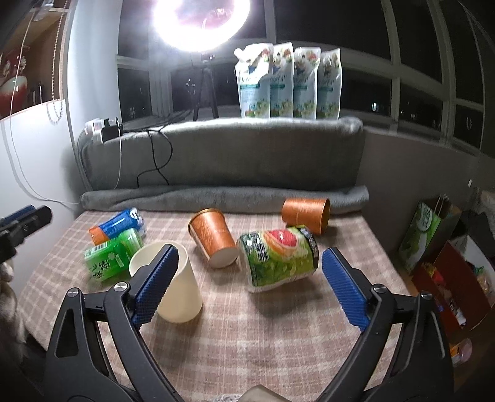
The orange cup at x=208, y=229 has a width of 2.1 inches.
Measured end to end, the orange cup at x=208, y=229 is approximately 3.9 inches.
